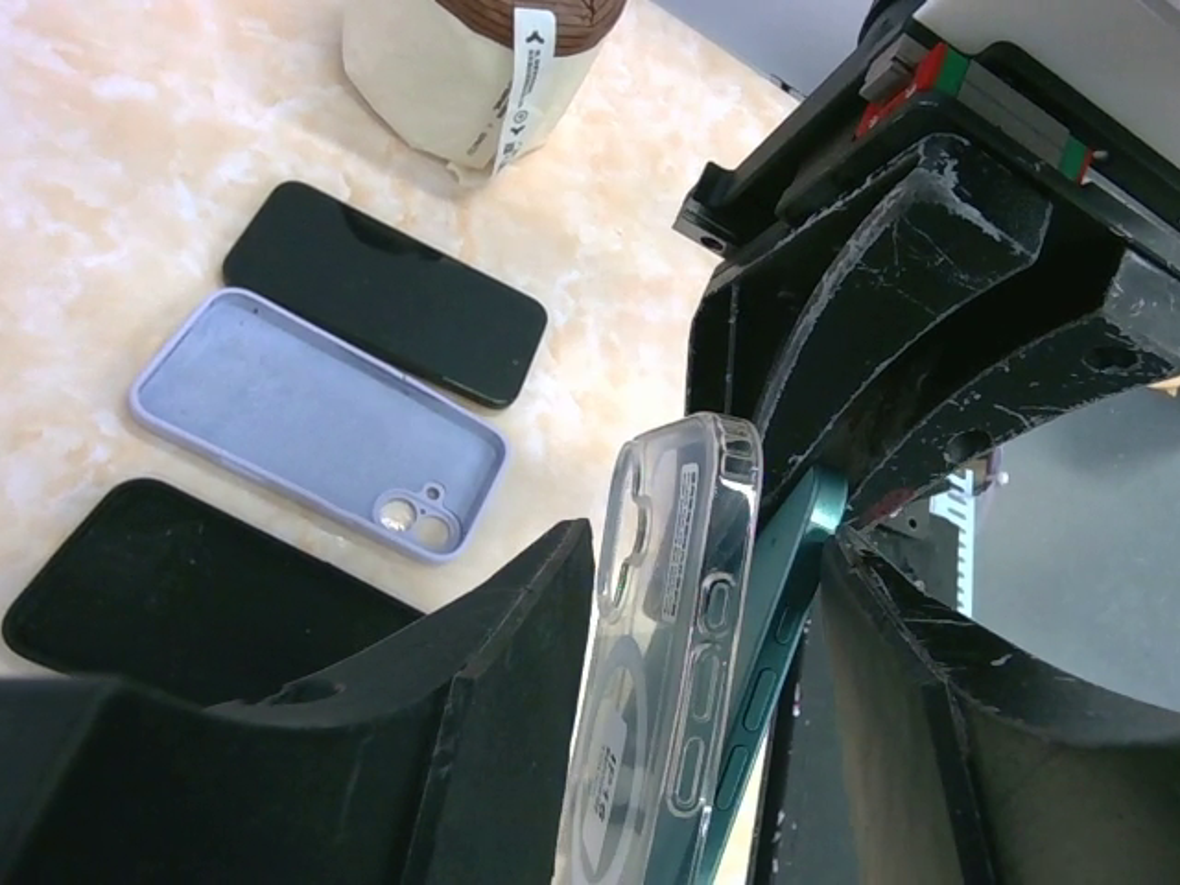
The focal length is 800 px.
- How far does the camera sit from the black phone at pixel [342, 268] (inches)? Leave out the unit.
= 15.4
- Please identify which of the teal phone at pixel [786, 554] and the phone case at pixel [253, 391] is nearest the camera.
= teal phone
- The phone case at pixel [253, 391] — real length (inches)? Leave out the unit.
= 6.0
- Find the distance between the teal phone at pixel [786, 554] and the black phone at pixel [342, 268]. (in inches) Leave out the unit.
= 12.8
